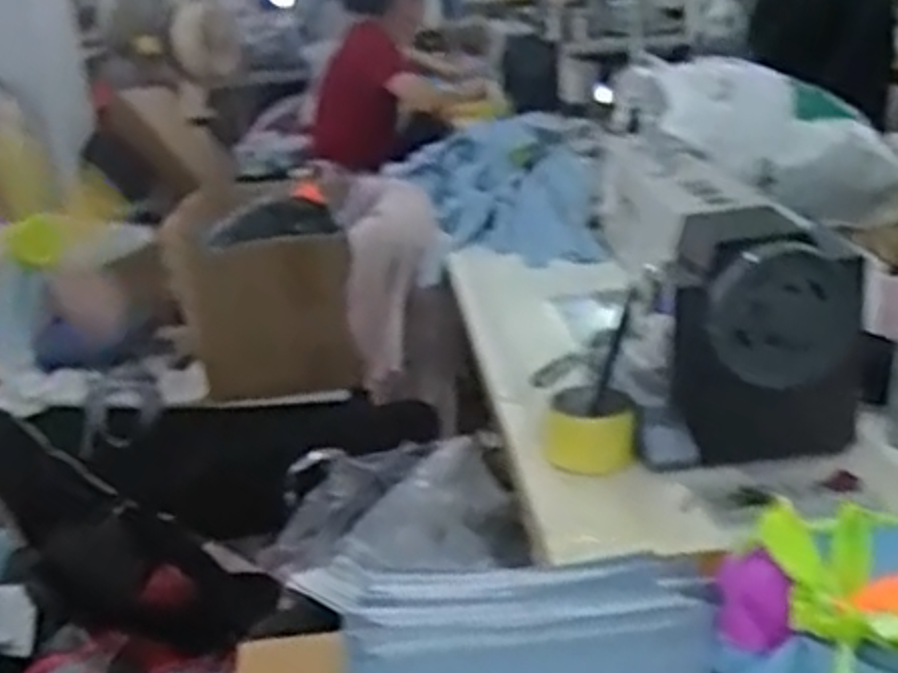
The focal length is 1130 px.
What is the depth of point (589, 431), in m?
1.026
